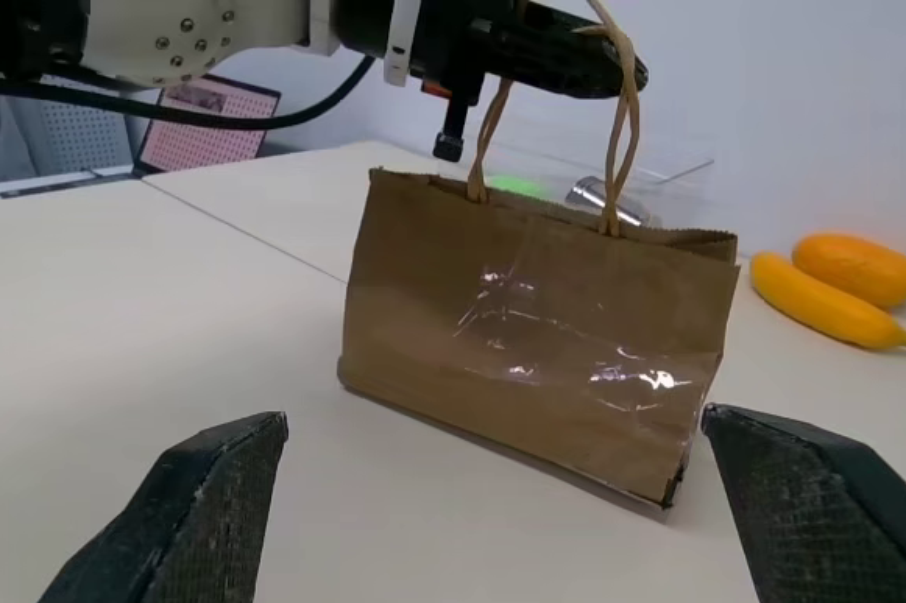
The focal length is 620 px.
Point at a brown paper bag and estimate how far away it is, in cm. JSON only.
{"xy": [552, 331], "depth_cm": 32.9}
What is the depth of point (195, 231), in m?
0.584
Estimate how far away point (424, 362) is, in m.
0.360
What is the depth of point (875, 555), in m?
0.063
